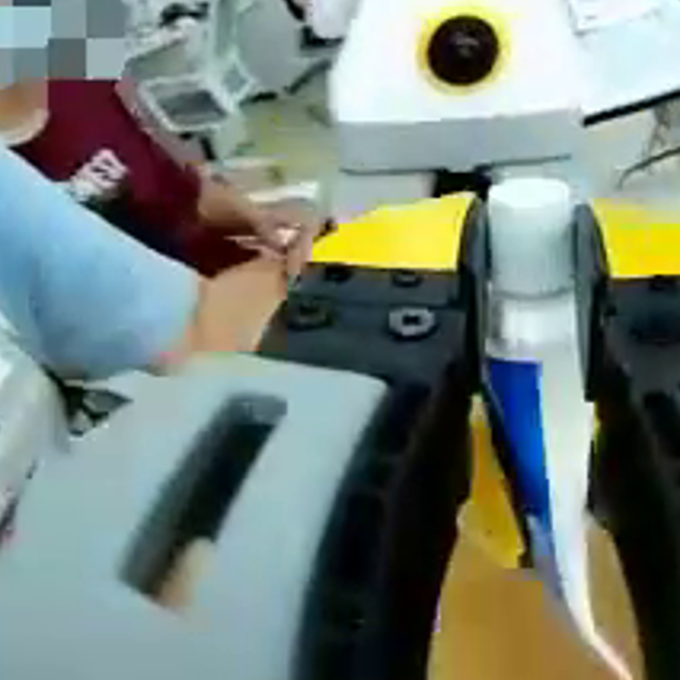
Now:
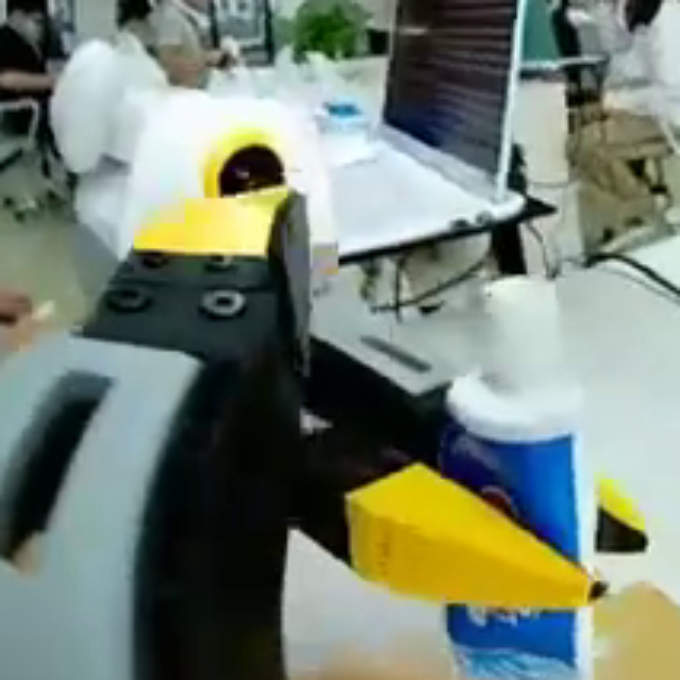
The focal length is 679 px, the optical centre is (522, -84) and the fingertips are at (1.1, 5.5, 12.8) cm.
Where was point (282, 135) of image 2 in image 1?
[512, 9]
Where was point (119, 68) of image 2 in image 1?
out of view
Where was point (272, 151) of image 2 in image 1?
[491, 26]
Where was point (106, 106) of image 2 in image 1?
[346, 14]
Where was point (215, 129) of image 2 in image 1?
[428, 15]
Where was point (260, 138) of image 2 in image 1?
[474, 14]
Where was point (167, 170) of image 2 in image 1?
[376, 67]
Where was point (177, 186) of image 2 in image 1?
[387, 83]
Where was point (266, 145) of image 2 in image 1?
[484, 19]
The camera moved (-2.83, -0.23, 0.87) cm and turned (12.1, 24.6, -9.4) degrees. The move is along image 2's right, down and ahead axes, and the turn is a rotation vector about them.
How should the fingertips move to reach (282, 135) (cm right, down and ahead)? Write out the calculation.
In image 1: (512, 9)
Lens distortion: too large to triangulate
Estimated depth ≈ 17.9 cm
Right of the camera ≈ -6.9 cm
Down from the camera ≈ 6.3 cm
From the fingertips = (right, down, depth) - fingertips = (-6.9, 6.3, 17.9) - (1.1, 5.5, 12.8) = (-8.0, 0.8, 5.1) cm
If I closed now, would that point be between the fingertips? no
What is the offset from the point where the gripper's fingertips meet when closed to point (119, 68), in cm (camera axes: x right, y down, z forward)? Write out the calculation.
In image 1: out of view, so can't triangulate
Estimated depth ≈ 17.1 cm
Right of the camera ≈ -11.9 cm
Down from the camera ≈ 4.5 cm
From the fingertips = (right, down, depth) - fingertips = (-11.9, 4.5, 17.1) - (1.1, 5.5, 12.8) = (-13.0, -1.0, 4.3) cm
If I closed now, would that point be between the fingertips? no
